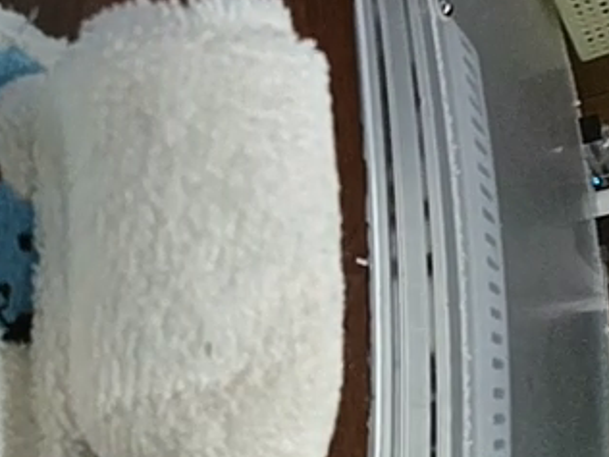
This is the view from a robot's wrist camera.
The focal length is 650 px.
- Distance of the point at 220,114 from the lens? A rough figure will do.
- 7 cm
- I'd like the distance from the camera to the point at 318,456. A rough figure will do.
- 8 cm
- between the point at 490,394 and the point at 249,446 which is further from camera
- the point at 490,394
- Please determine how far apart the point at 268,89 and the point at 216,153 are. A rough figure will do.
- 1 cm
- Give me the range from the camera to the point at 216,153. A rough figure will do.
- 7 cm
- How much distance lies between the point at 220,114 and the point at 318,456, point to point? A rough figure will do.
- 4 cm
